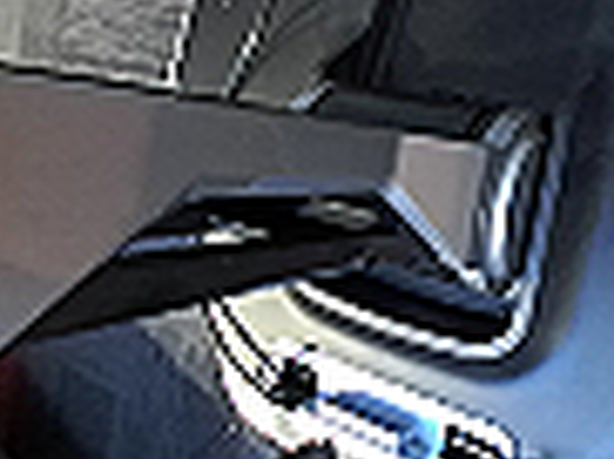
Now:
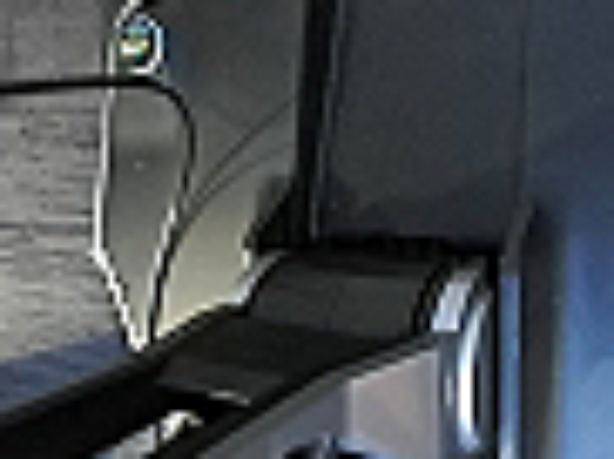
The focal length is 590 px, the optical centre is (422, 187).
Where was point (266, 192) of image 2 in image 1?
[340, 35]
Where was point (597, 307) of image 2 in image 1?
out of view
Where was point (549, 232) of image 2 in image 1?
[608, 98]
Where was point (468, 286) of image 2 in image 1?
[521, 119]
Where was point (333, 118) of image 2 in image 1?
out of view
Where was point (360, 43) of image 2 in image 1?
out of view
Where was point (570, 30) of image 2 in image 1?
out of view
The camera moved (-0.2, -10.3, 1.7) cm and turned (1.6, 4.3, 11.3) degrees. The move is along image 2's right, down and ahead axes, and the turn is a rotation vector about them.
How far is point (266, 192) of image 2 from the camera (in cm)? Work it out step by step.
Same point in image 1: (340, 35)
Lens distortion: small
Corrected for the turn = (340, 35) rotated by (-1.6, -4.3, -11.3) degrees = (268, 74)
Disparity in y = 74 - 192 = -118 px
Pixels from centre = 74 - 187 = -113 px
Depth = (focal length · move down - pixels from centre · move ahead) / disparity = (590 · (-10.3) - (-113) · 1.7) / (-118) = (-6077 - (-192.1)) / (-118) = -5884.9 / (-118) = 49.9 cm
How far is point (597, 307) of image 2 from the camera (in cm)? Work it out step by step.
Same point in image 1: out of view, so can't triangulate
Depth by eye ≈ 38.8 cm
